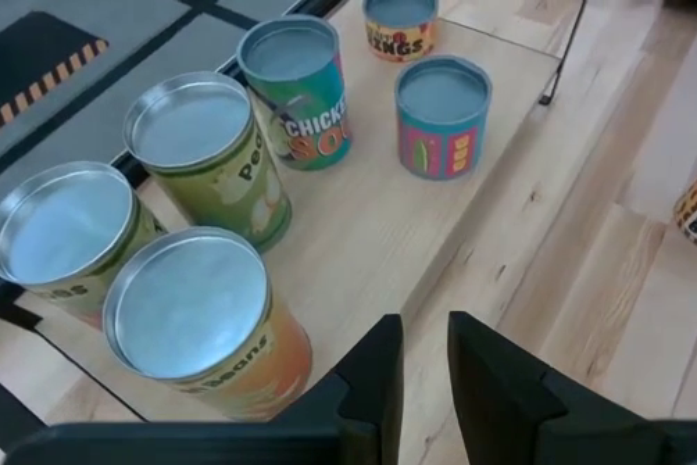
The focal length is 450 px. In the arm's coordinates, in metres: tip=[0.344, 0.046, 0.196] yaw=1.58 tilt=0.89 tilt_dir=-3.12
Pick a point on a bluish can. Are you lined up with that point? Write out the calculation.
Bluish can: pixel (443, 85)
Where the gripper would land, going straight down: (405, 450)
Offset right in the picture ≈ 0.030 m
Offset up in the picture ≈ 0.215 m
Picture right, in the arm's axes = (cos(yaw), sin(yaw)) = (cos(1.58), sin(1.58)) = (-0.009, 1.000)
Picture up, in the arm's axes = (-sin(yaw), cos(yaw)) = (-1.000, -0.009)
Move = offset right × picture right + offset up × picture up = 0.030 × (-0.009, 1.000) + 0.215 × (-1.000, -0.009) = (-0.215, 0.028) m
Target = tip + move = (0.344, 0.046) + (-0.215, 0.028) = (0.129, 0.074) m
Distance to move = √((-0.215)² + 0.028²) = 0.217 m
Lined up (within 0.02 m)? 0.217 ≥ 0.02, so no
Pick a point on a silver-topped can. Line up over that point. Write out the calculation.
Silver-topped can: pixel (70, 226)
Where the gripper would land, going straight down: (405, 450)
Offset right in the picture ≈ -0.160 m
Offset up in the picture ≈ 0.080 m
Picture right, in the arm's axes = (cos(yaw), sin(yaw)) = (cos(1.58), sin(1.58)) = (-0.009, 1.000)
Picture up, in the arm's axes = (-sin(yaw), cos(yaw)) = (-1.000, -0.009)
Move = offset right × picture right + offset up × picture up = -0.160 × (-0.009, 1.000) + 0.080 × (-1.000, -0.009) = (-0.079, -0.161) m
Target = tip + move = (0.344, 0.046) + (-0.079, -0.161) = (0.265, -0.115) m
Distance to move = √((-0.079)² + (-0.161)²) = 0.179 m
Lined up before moving (within 0.02 m)? 0.179 ≥ 0.02, so no
